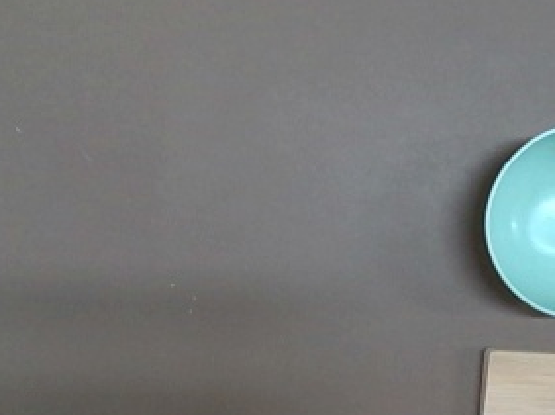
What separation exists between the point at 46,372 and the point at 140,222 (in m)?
0.14

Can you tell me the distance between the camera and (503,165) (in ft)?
1.84

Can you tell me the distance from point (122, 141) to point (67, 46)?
0.08 meters

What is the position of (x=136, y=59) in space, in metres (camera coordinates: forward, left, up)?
(0.581, 0.104, 0.108)

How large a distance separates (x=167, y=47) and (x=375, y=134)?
166 mm

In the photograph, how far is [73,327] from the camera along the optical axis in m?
0.58

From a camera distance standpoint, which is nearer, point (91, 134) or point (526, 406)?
point (526, 406)

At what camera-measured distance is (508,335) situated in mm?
560

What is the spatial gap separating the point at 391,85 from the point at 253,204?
0.440 feet

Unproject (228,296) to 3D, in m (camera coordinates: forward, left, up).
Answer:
(0.574, 0.037, -0.068)

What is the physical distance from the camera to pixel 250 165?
1.884 ft

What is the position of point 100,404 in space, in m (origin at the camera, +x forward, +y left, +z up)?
(0.578, 0.136, -0.152)

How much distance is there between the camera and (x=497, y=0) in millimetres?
564

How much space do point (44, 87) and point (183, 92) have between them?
0.343ft

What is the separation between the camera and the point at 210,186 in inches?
22.68

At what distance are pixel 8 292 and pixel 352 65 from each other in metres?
0.31

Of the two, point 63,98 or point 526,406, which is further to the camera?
point 63,98

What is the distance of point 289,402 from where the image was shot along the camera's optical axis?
0.57 metres

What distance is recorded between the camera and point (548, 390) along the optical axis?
1.793 ft

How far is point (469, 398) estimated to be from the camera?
560mm

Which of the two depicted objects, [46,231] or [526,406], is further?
[46,231]
